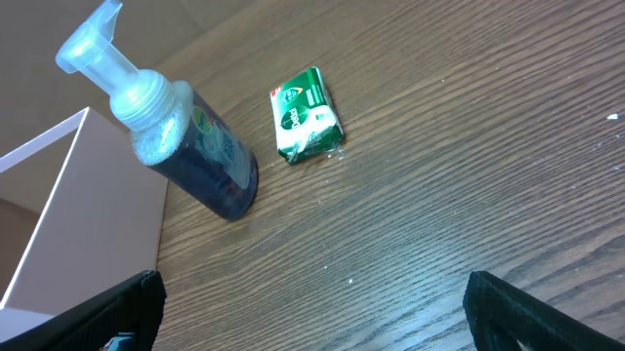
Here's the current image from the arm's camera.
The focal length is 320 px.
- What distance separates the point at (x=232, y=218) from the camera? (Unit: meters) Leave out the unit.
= 0.278
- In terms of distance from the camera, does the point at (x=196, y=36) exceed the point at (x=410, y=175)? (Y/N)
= Y
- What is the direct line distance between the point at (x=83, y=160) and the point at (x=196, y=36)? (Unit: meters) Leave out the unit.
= 0.379
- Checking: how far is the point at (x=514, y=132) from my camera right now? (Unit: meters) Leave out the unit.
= 0.217
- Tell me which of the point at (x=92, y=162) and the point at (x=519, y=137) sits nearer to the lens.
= point at (x=519, y=137)
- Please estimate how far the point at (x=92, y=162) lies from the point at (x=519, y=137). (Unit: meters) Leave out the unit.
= 0.336
